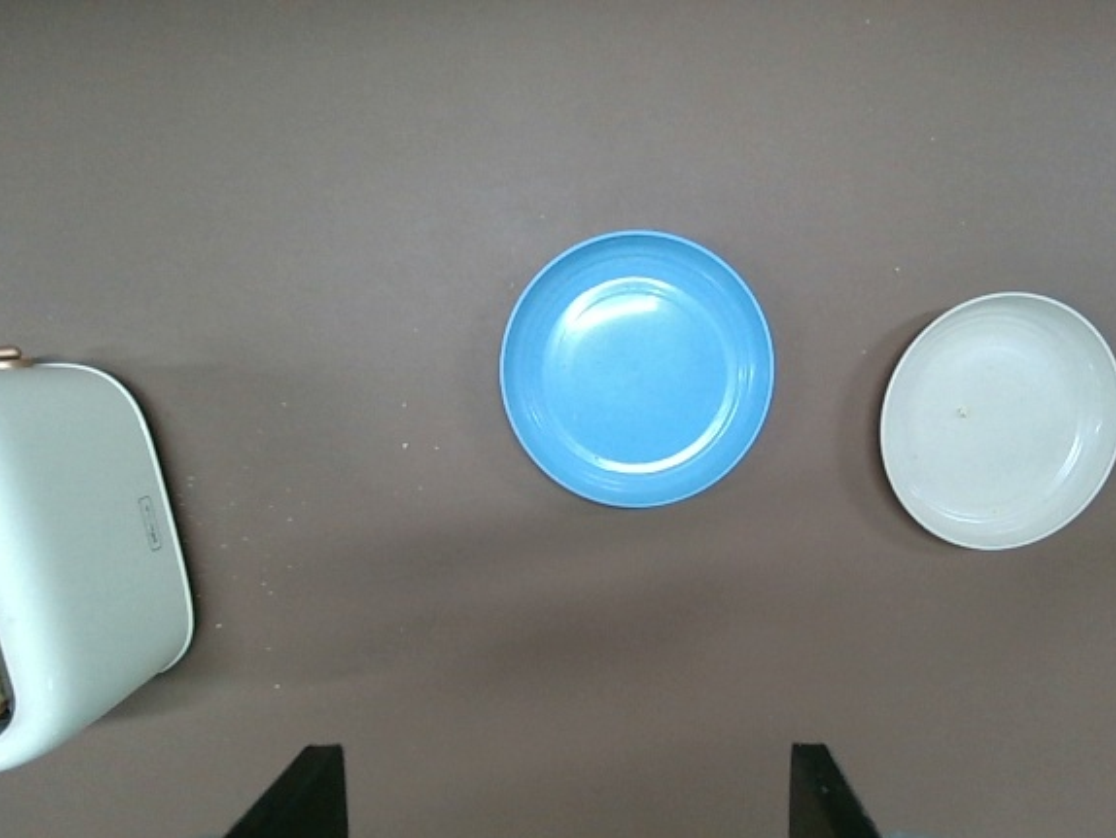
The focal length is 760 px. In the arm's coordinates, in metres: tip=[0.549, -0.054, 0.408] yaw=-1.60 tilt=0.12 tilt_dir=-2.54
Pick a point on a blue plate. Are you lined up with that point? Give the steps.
Blue plate: pixel (636, 354)
Spot straight below the gripper: (566, 459)
Gap right in the image ≈ 0.054 m
Gap up in the image ≈ 0.076 m
Image right, in the arm's axes = (cos(yaw), sin(yaw)) = (cos(-1.60), sin(-1.60)) = (-0.029, -1.000)
Image up, in the arm's axes = (-sin(yaw), cos(yaw)) = (1.000, -0.029)
Move = gap right × image right + gap up × image up = 0.054 × (-0.029, -1.000) + 0.076 × (1.000, -0.029) = (0.074, -0.056) m
Goal = tip + move = (0.549, -0.054) + (0.074, -0.056) = (0.623, -0.110) m
Length of the move = √(0.074² + (-0.056)²) = 0.093 m
Lined up (within 0.02 m)? 0.093 ≥ 0.02, so no
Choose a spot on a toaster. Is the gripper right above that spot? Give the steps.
Toaster: pixel (92, 607)
Spot straight below the gripper: (566, 459)
Gap right in the image ≈ -0.278 m
Gap up in the image ≈ -0.060 m
Image right, in the arm's axes = (cos(yaw), sin(yaw)) = (cos(-1.60), sin(-1.60)) = (-0.029, -1.000)
Image up, in the arm's axes = (-sin(yaw), cos(yaw)) = (1.000, -0.029)
Move = gap right × image right + gap up × image up = -0.278 × (-0.029, -1.000) + (-0.060) × (1.000, -0.029) = (-0.052, 0.280) m
Goal = tip + move = (0.549, -0.054) + (-0.052, 0.280) = (0.497, 0.226) m
Length of the move = √((-0.052)² + 0.280²) = 0.285 m
Lined up (within 0.02 m)? 0.285 ≥ 0.02, so no
